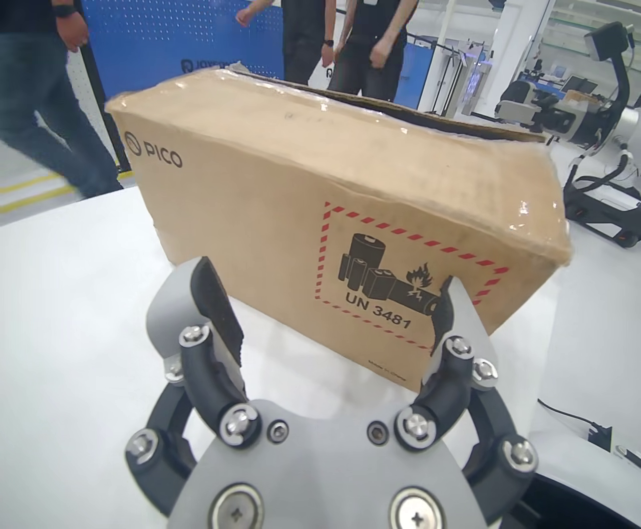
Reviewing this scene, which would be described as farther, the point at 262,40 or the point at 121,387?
the point at 262,40

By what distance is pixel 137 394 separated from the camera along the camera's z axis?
17.8 centimetres

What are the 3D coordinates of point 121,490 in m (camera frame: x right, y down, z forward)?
(-0.131, 0.144, 0.137)

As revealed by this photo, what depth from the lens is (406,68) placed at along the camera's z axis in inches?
130.39

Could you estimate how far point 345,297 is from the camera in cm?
16.0

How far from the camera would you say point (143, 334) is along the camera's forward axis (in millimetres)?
213

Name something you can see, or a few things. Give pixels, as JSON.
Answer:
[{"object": "warning label", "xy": [400, 286]}]

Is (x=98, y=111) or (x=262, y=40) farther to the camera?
(x=262, y=40)

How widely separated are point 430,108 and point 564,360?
16.592 feet

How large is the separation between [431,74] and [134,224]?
17.201ft

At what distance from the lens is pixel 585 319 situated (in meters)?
1.143

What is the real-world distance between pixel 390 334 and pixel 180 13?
7.646 ft

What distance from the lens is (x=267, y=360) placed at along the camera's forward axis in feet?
0.693

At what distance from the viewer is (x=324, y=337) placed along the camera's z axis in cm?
20.8

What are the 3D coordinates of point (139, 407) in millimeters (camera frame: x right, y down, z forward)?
(-142, 108, 172)

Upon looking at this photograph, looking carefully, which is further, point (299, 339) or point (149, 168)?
point (299, 339)

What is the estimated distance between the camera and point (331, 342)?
20.5 centimetres

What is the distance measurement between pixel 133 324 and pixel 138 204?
0.233 metres
